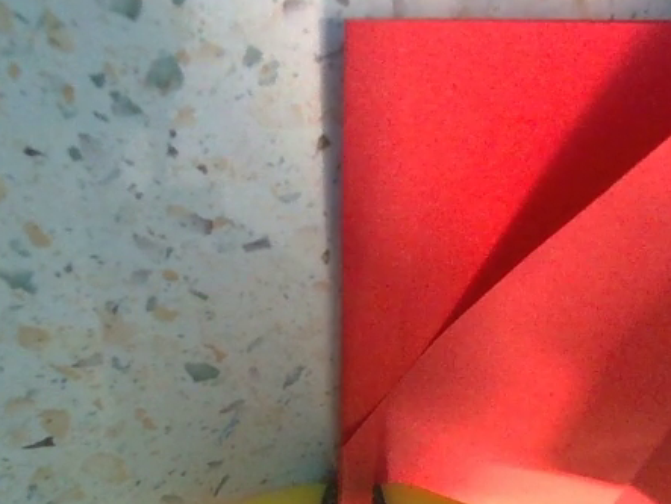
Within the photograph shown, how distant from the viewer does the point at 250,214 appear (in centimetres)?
6.9

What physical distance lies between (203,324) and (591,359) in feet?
0.189

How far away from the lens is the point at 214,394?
0.075 metres

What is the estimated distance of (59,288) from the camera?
0.063 meters

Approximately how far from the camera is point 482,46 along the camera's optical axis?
0.071m

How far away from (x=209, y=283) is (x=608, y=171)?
55 mm

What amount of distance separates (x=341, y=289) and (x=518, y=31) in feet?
0.126

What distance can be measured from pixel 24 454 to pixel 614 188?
0.268 feet

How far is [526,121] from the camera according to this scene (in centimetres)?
7.5

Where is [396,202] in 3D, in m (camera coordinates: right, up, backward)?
(0.007, 0.006, -0.074)

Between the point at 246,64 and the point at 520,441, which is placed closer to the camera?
the point at 246,64

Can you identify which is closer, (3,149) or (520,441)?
(3,149)

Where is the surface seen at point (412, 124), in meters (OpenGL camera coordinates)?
(0.009, 0.015, -0.071)

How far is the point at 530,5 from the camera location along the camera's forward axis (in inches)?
2.97

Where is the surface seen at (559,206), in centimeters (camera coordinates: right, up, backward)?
(3.0, 0.6, -8.0)

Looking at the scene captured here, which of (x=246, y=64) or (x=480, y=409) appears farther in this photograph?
(x=480, y=409)

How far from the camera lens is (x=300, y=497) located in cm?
7.9

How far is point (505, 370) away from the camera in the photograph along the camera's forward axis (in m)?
0.085

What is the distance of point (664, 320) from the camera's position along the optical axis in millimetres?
88
